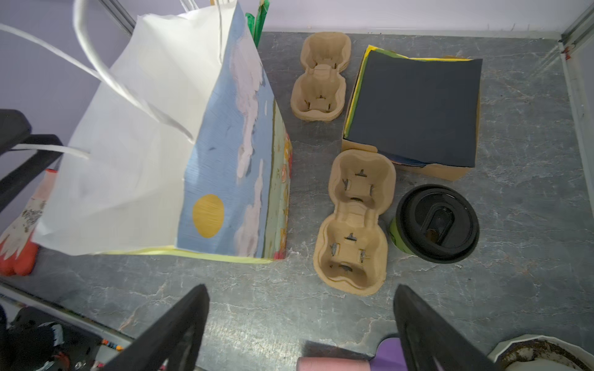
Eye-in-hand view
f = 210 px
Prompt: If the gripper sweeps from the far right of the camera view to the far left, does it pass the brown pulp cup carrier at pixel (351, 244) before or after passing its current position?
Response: Before.

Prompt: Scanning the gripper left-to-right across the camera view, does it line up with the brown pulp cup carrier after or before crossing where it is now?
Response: After.

